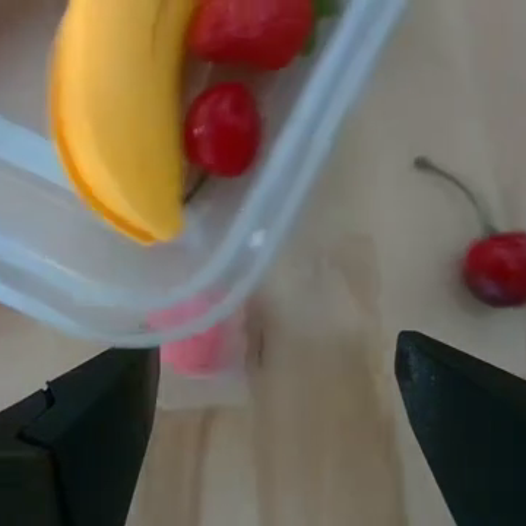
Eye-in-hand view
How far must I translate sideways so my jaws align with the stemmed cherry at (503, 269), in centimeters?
Right 6.6 cm
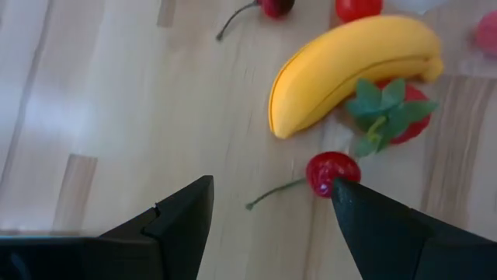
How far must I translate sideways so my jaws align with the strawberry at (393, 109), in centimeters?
Right 5.6 cm
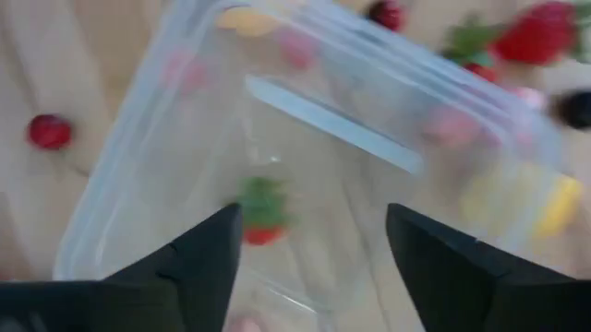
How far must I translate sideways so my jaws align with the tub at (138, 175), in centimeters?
Left 11.3 cm
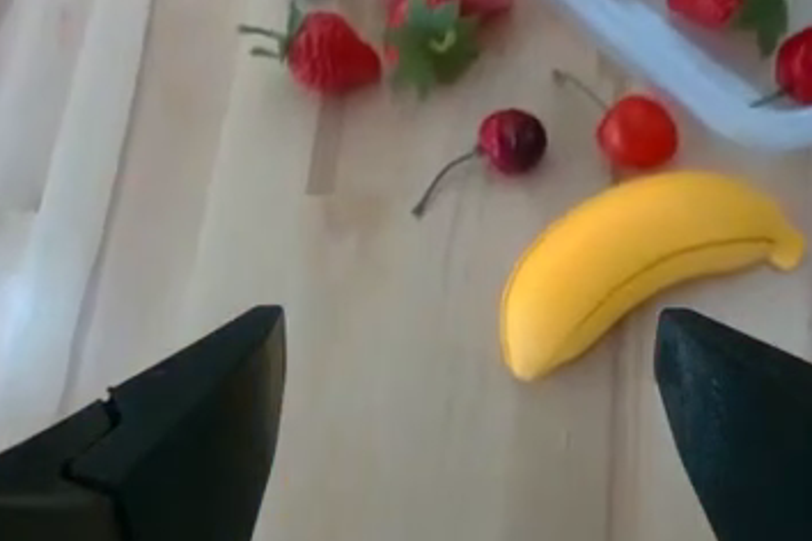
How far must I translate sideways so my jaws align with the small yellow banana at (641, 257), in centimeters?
Right 5.8 cm
